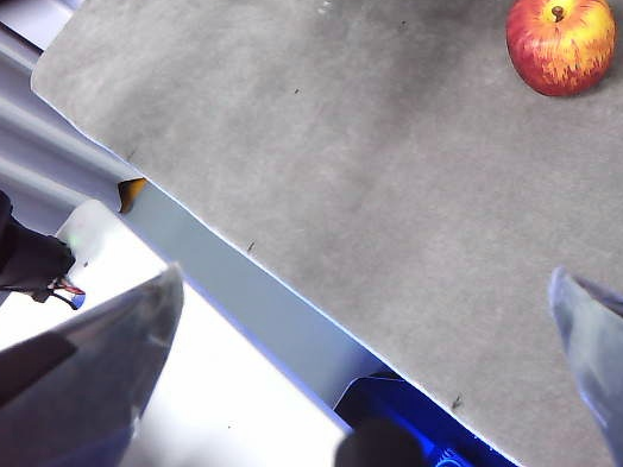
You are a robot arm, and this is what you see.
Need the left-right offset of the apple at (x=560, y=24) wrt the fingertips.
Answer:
12.3cm right
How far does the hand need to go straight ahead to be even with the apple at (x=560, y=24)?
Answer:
~24.6cm
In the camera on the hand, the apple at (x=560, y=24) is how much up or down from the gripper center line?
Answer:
4.0cm up
